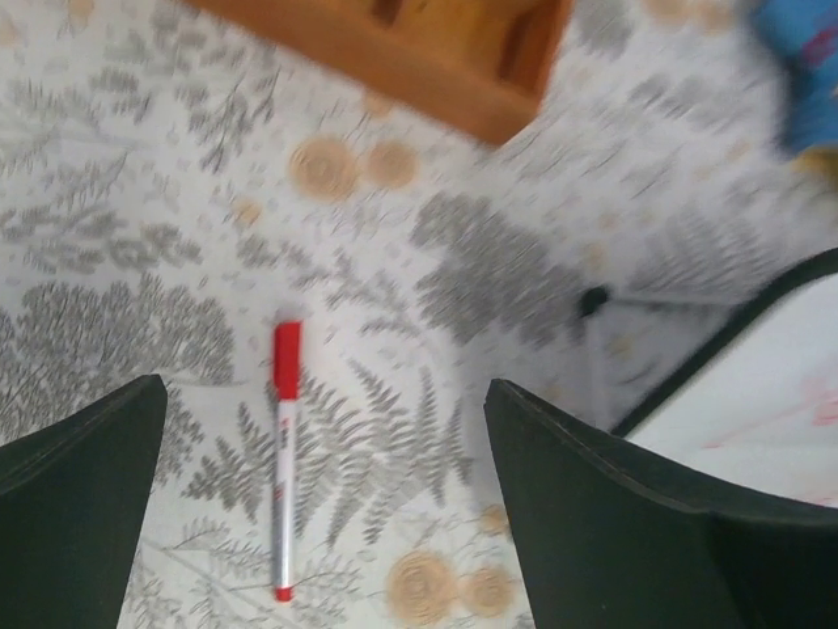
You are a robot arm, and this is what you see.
Question: In 3D, how far are the fingertips from the wooden compartment tray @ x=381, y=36? Use a full sentence.
Answer: The separation between the fingertips and the wooden compartment tray measures 21.6 centimetres.

Question: whats the distance to the marker from the gripper fingers
Use a full sentence.
Answer: From the end effector fingertips to the marker it is 14.9 centimetres.

